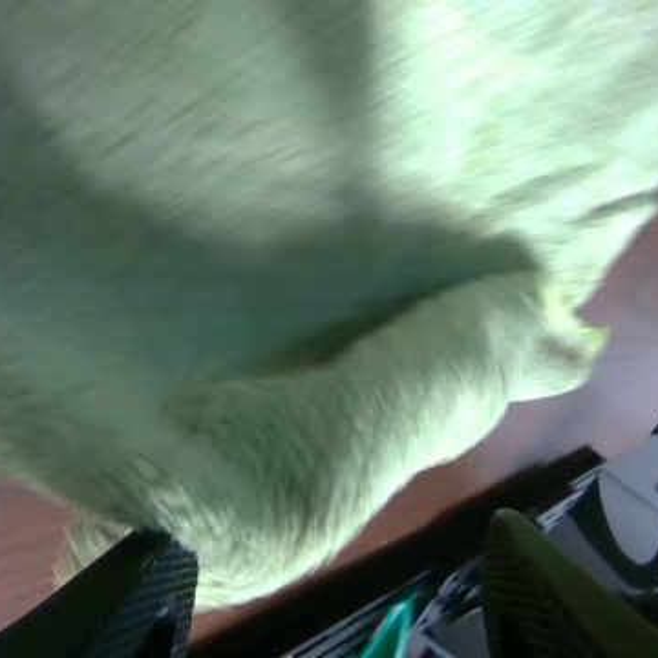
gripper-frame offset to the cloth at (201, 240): left 0.03 m / up 0.04 m / forward 0.04 m
